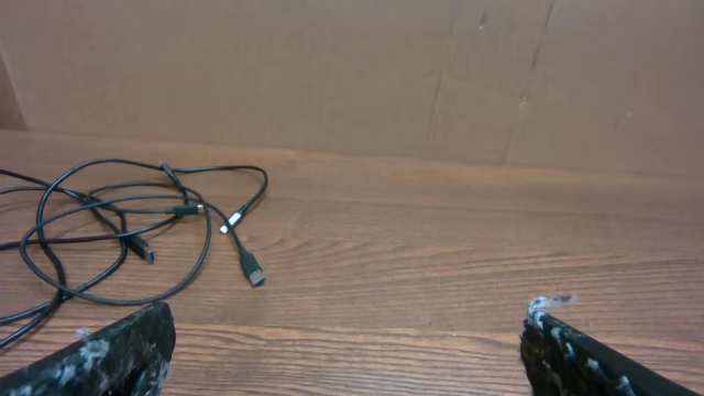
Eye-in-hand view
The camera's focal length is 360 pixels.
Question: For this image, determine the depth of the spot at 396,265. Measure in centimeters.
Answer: Roughly 37.4cm

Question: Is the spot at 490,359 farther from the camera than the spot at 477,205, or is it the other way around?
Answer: The spot at 477,205

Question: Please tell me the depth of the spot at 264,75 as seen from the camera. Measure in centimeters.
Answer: Roughly 55.3cm

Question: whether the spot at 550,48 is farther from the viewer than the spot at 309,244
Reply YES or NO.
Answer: YES

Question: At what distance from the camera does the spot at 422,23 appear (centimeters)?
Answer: Roughly 52.4cm

